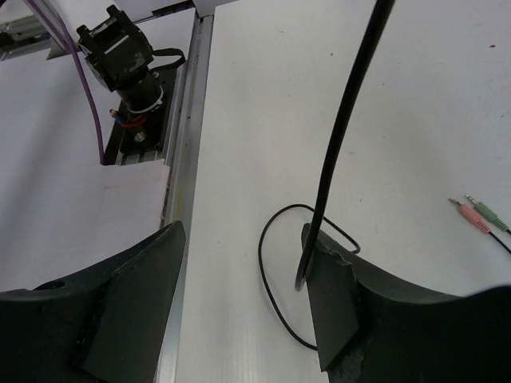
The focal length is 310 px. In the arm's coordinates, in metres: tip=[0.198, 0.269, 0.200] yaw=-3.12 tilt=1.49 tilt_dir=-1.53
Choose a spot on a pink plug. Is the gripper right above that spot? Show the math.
Pink plug: pixel (471, 215)
Going straight down, the gripper lands at: (289, 320)
Gap right in the picture ≈ 0.184 m
Gap up in the picture ≈ 0.085 m
Picture right, in the arm's axes = (cos(yaw), sin(yaw)) = (cos(-3.12), sin(-3.12)) = (-1.000, -0.022)
Picture up, in the arm's axes = (-sin(yaw), cos(yaw)) = (0.022, -1.000)
Move = gap right · picture right + gap up · picture up = 0.184 · (-1.000, -0.022) + 0.085 · (0.022, -1.000) = (-0.182, -0.089) m
New position = tip + move = (0.198, 0.269) + (-0.182, -0.089) = (0.016, 0.180) m
Length of the move = √((-0.182)² + (-0.089)²) = 0.203 m
Lined up (within 0.02 m)? 0.203 ≥ 0.02, so no
